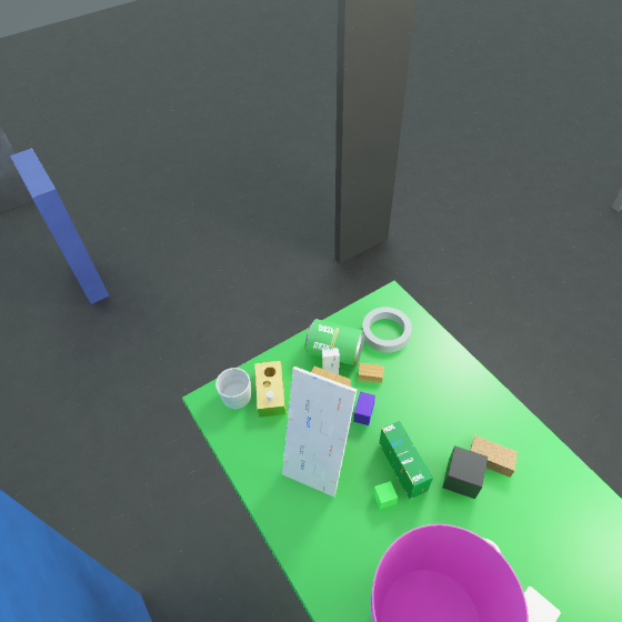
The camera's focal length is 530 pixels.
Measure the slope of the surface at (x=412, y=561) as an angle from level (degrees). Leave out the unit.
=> 77
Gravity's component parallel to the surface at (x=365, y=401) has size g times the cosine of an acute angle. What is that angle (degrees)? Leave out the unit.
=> 89
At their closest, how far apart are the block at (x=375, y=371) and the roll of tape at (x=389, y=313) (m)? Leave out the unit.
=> 0.047
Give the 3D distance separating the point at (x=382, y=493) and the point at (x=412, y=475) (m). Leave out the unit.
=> 0.062
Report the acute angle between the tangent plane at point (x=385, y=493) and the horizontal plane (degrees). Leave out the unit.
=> 1
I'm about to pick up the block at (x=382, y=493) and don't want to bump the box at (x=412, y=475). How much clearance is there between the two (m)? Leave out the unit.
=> 0.022
